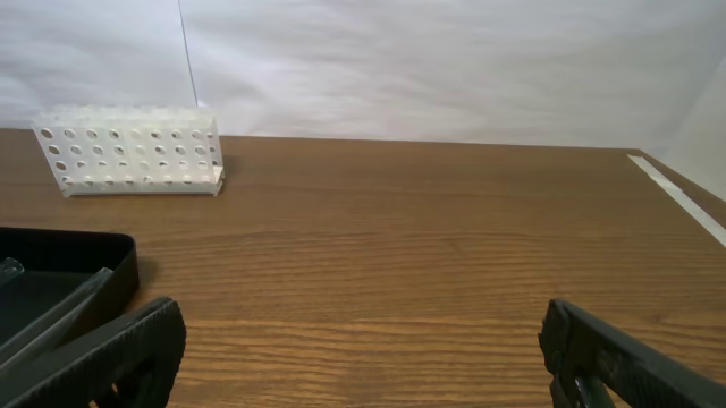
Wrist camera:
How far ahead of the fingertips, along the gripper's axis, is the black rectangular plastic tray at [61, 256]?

0.157 m in the pointing direction.

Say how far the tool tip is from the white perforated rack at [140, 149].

Around 0.419 m, I'd say.

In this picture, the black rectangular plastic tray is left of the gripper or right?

Going by the photo, left.

